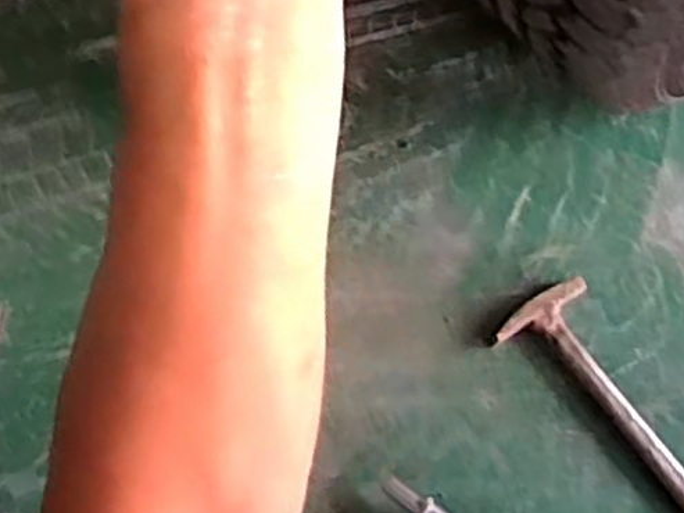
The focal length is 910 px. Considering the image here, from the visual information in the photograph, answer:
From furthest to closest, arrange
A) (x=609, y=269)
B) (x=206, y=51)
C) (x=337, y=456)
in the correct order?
(x=609, y=269) → (x=337, y=456) → (x=206, y=51)

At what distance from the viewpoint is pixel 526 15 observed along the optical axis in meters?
0.719

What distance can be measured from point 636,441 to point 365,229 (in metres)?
0.298

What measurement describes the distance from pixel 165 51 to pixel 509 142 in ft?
2.421

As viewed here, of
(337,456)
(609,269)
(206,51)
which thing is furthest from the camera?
(609,269)

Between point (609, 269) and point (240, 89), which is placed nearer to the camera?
point (240, 89)

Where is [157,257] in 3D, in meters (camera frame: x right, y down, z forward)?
(-0.053, 0.000, 0.260)

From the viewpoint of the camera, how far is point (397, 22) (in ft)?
3.255

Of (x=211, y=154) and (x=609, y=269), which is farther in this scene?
(x=609, y=269)

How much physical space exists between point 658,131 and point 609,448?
0.340 meters

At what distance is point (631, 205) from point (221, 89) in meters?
0.750

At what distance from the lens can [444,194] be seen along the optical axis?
0.906 metres

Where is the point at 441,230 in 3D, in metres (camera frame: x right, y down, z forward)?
(0.095, -0.026, 0.894)

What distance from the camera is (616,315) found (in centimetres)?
85.5

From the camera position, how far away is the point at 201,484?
292 millimetres

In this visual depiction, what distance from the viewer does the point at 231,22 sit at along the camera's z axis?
0.736 ft

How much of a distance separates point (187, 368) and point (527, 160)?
70.8 cm

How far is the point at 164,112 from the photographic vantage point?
23.9 centimetres

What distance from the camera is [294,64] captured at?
0.239 meters

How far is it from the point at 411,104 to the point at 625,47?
0.331 metres

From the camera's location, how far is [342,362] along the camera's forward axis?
832 millimetres

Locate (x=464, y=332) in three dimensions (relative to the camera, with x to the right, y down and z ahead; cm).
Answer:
(10.8, 6.6, 84.5)
